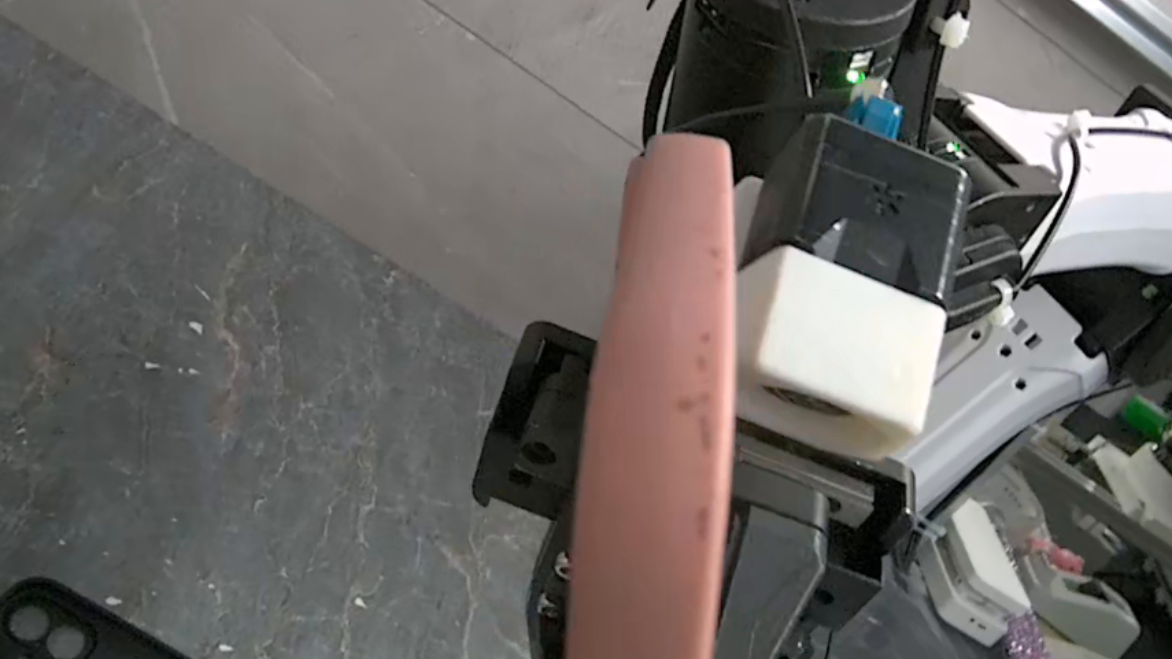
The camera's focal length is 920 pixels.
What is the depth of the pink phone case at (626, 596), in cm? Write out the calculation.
Real span ~ 1.1 cm
Edge pixels: (570, 591), (717, 606)
Apparent span = sqrt((717 - 570)**2 + (606 - 591)**2) = 148 px
Distance from the camera = focal length * real span / apparent span = 920 * 1.1 / 148 = 6.8 cm
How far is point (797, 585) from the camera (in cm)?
22.8
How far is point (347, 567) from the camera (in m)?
0.526
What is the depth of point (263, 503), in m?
0.525
